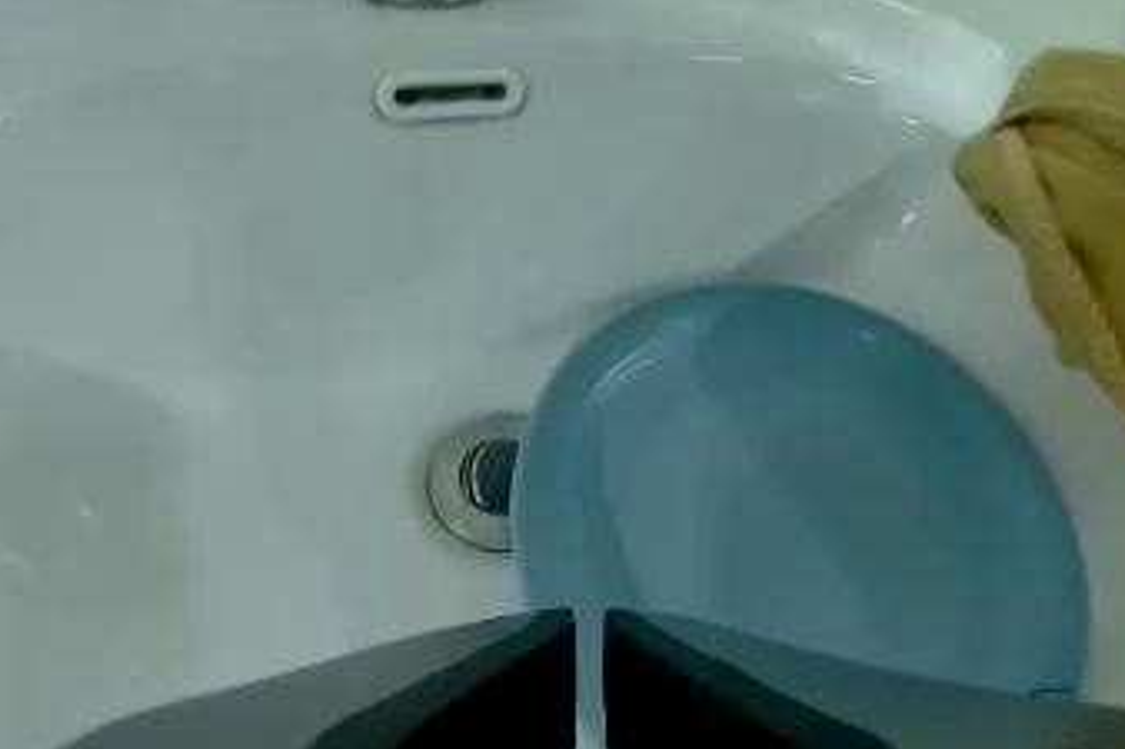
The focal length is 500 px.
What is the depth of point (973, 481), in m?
0.22
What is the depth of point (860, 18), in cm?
29.2
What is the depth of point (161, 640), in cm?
13.1
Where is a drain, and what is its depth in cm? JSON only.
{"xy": [474, 461], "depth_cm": 20.5}
